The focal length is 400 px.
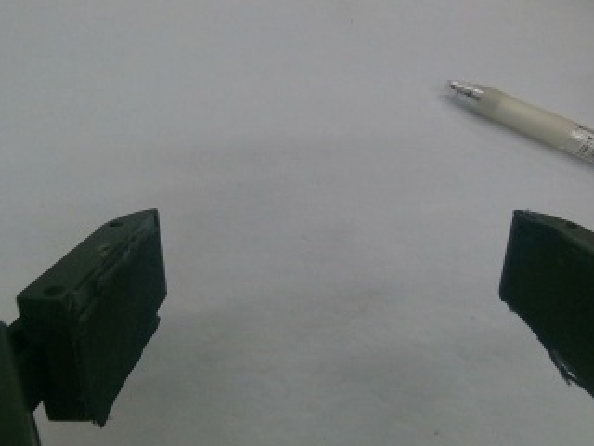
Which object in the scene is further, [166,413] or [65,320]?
[166,413]

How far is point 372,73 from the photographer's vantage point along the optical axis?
0.190 metres

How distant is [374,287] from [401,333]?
0.017 metres

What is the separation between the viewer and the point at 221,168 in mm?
152

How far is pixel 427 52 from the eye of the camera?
203mm

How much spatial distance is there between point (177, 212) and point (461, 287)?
0.099m

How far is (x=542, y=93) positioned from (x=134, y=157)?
0.618ft

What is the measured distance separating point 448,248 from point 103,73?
0.523 ft

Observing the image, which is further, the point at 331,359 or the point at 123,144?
the point at 123,144

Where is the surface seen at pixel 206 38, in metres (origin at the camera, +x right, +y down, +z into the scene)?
(-0.043, -0.089, 0.193)

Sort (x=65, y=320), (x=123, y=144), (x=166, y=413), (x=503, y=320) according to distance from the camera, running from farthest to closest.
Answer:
(x=123, y=144) > (x=503, y=320) > (x=166, y=413) > (x=65, y=320)

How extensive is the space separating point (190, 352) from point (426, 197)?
0.327ft

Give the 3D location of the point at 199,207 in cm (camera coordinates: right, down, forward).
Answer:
(-3.4, -0.6, 14.2)

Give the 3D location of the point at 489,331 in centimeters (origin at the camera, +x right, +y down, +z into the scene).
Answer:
(6.0, 3.4, 12.7)

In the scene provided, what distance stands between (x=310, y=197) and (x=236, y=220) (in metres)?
0.028

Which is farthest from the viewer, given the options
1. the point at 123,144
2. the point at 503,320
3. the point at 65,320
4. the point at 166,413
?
the point at 123,144

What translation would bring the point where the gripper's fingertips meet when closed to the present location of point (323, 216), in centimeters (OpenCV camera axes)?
(0.2, -1.0, 3.1)

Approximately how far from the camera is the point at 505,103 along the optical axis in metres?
0.173

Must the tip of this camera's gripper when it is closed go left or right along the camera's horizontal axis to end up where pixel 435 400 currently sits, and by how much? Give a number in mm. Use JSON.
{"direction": "right", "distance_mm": 31}

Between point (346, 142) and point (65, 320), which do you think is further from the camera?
point (346, 142)

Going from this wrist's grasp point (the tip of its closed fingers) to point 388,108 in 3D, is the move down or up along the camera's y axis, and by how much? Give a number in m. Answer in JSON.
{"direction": "up", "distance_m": 0.058}

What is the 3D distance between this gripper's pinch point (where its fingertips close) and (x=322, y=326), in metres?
0.026

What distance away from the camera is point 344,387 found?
114 millimetres

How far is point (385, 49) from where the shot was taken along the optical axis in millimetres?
201

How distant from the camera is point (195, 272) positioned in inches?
5.05

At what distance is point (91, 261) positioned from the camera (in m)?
0.068

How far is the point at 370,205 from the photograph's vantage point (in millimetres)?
149
